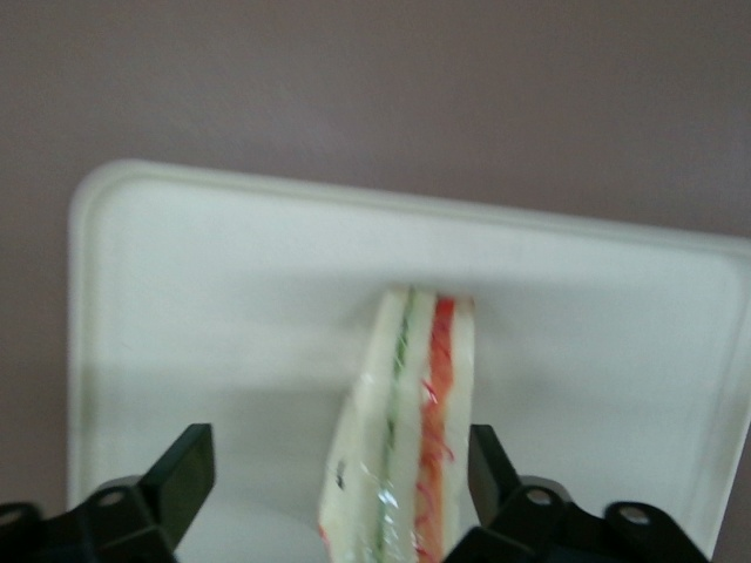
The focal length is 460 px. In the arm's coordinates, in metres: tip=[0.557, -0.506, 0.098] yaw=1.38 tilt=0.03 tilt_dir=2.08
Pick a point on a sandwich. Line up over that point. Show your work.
Sandwich: pixel (410, 435)
Where the gripper would land: (351, 357)
Error right in the image ~ 0.026 m
Error up in the image ~ -0.013 m
Image right, in the arm's axes = (cos(yaw), sin(yaw)) = (cos(1.38), sin(1.38)) = (0.190, 0.982)
Image up, in the arm's axes = (-sin(yaw), cos(yaw)) = (-0.982, 0.190)
Move = error right * image right + error up * image up = 0.026 * (0.190, 0.982) + (-0.013) * (-0.982, 0.190) = (0.018, 0.023) m
New position = tip + move = (0.557, -0.506) + (0.018, 0.023) = (0.575, -0.483) m
Distance to move = sqrt(0.018**2 + 0.023**2) = 0.029 m
Already lined up (within 0.02 m)? 0.029 >= 0.02, so no
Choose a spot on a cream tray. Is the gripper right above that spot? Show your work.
Cream tray: pixel (211, 293)
Where the gripper would land: (351, 357)
Error right in the image ~ -0.075 m
Error up in the image ~ 0.036 m
Image right, in the arm's axes = (cos(yaw), sin(yaw)) = (cos(1.38), sin(1.38)) = (0.190, 0.982)
Image up, in the arm's axes = (-sin(yaw), cos(yaw)) = (-0.982, 0.190)
Move = error right * image right + error up * image up = -0.075 * (0.190, 0.982) + 0.036 * (-0.982, 0.190) = (-0.050, -0.067) m
New position = tip + move = (0.557, -0.506) + (-0.050, -0.067) = (0.507, -0.573) m
Distance to move = sqrt((-0.050)**2 + (-0.067)**2) = 0.084 m
Lined up (within 0.02 m)? 0.084 >= 0.02, so no
